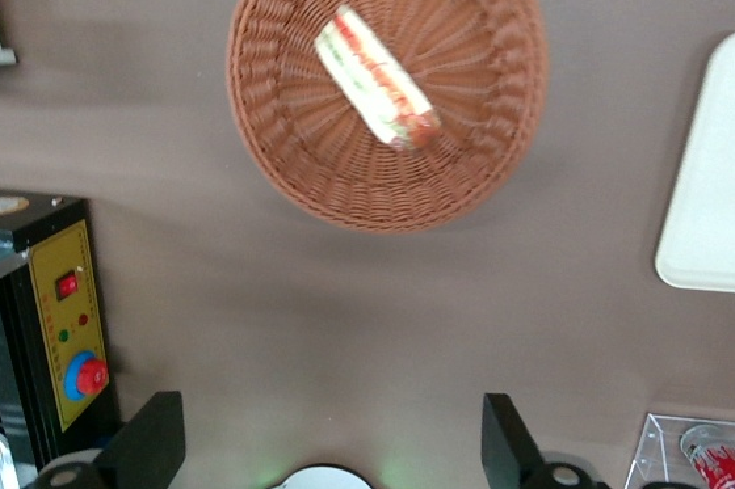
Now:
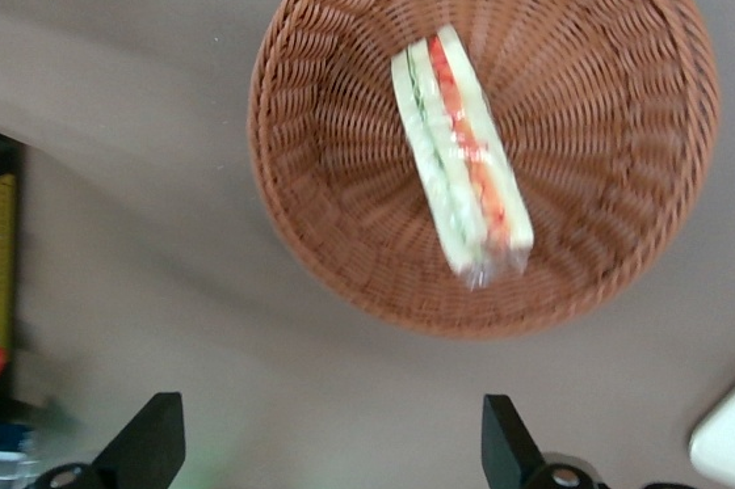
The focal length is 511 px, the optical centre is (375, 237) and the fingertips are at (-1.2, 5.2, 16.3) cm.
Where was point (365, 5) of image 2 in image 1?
[287, 13]
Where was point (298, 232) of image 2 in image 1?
[291, 183]
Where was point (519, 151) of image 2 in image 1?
[424, 74]
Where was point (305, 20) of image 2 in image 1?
[248, 33]
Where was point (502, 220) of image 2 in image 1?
[405, 100]
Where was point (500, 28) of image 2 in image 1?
out of view
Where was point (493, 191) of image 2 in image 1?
[395, 86]
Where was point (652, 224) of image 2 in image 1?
[528, 89]
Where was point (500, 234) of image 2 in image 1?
[407, 109]
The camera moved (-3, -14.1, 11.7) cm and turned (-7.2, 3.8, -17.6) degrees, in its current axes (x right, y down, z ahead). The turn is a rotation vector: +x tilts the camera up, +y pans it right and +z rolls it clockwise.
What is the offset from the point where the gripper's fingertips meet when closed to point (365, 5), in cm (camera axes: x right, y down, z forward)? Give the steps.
Match in image 1: (287, 13)
Lens distortion: small
Corrected for the turn = (287, 13) rotated by (7.2, -3.8, 17.6) degrees = (333, -94)
Shift in y = -94 − 5 = -99 px
Pixels from centre = -94 − 237 = -331 px
Depth = (focal length × move down − pixels from centre × move ahead) / shift = (511 × (-14.1) − (-331) × 11.7) / (-99) = (-7205.1 − (-3872.7)) / (-99) = -3332.4 / (-99) = 33.7 cm
Right of the camera = (x − centre x) × depth / focal length = (365 − 375) × 33.7 / 511 = -0.7 cm
Down from the camera = (y − centre y) × depth / focal length = (5 − 237) × 33.7 / 511 = -15.3 cm
Offset = (right, down, depth) − fingertips = (-0.7, -15.3, 33.7) − (-1.2, 5.2, 16.3) = (0.5, -20.5, 17.4) cm
Is that point where the fingertips would close? no
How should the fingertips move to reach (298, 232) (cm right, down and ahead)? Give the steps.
Match in image 1: (291, 183)
Lens distortion: small
Corrected for the turn = (291, 183) rotated by (7.2, -3.8, 17.6) degrees = (285, 87)
Shift in y = 87 − 232 = -145 px
Pixels from centre = 87 − 237 = -150 px
Depth = (focal length × move down − pixels from centre × move ahead) / shift = (511 × (-14.1) − (-150) × 11.7) / (-145) = (-7205.1 − (-1755)) / (-145) = -5450.1 / (-145) = 37.6 cm
Right of the camera = (x − centre x) × depth / focal length = (298 − 375) × 37.6 / 511 = -5.7 cm
Down from the camera = (y − centre y) × depth / focal length = (232 − 237) × 37.6 / 511 = -0.4 cm
Offset = (right, down, depth) − fingertips = (-5.7, -0.4, 37.6) − (-1.2, 5.2, 16.3) = (-4.5, -5.6, 21.3) cm
Is that point where the fingertips would close? no
